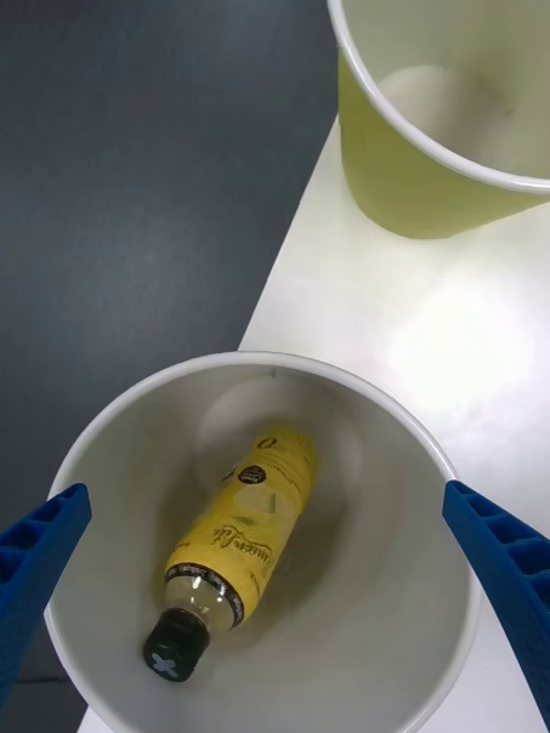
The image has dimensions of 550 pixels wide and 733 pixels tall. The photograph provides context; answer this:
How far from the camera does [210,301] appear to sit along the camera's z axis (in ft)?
3.880

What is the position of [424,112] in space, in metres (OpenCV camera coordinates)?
(0.133, -0.227, 0.421)

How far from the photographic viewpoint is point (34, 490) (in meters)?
1.263

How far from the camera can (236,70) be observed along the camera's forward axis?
3.734 ft

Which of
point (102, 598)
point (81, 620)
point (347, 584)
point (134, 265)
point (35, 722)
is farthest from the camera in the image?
point (35, 722)

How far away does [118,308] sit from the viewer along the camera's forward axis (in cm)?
120.7

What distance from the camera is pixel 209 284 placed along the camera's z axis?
1.180 metres

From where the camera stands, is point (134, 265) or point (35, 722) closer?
point (134, 265)

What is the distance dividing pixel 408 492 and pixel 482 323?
20.4 centimetres

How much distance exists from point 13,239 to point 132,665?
1245 millimetres

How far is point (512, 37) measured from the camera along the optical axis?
35.9cm

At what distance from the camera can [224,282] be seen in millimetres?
1176

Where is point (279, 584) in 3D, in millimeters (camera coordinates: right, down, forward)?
(4, 170, 374)

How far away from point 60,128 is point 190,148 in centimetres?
34.6

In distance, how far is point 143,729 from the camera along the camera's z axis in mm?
231

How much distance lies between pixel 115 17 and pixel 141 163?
36.7cm

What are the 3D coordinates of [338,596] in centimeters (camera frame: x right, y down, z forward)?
(4.5, 16.4, 34.0)

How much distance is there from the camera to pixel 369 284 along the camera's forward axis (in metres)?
0.434

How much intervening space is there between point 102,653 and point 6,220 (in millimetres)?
1272

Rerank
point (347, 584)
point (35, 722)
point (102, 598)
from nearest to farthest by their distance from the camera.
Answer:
point (102, 598) → point (347, 584) → point (35, 722)

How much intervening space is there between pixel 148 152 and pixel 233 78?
10.75 inches

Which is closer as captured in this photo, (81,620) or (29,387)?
(81,620)
